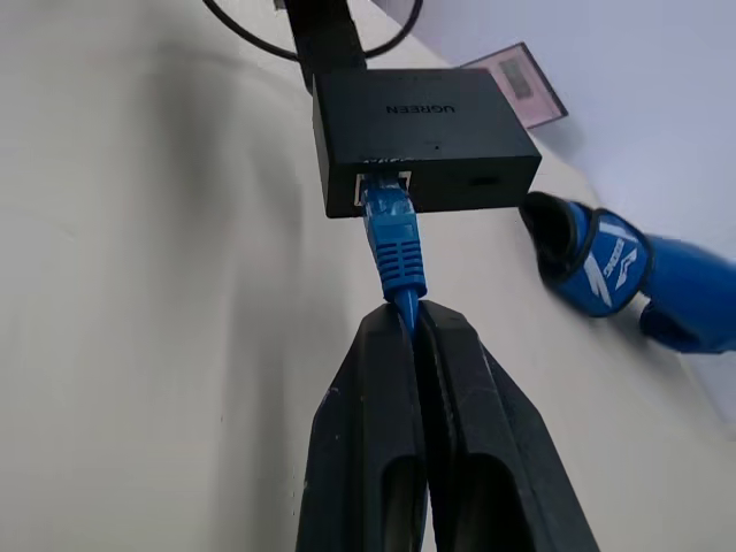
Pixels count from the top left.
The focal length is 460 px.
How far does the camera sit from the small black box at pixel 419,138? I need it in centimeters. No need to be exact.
12
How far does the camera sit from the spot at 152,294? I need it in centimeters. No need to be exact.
16
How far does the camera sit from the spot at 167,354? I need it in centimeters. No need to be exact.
15
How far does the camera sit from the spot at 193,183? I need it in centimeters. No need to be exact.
21
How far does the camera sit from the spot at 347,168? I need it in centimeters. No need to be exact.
12
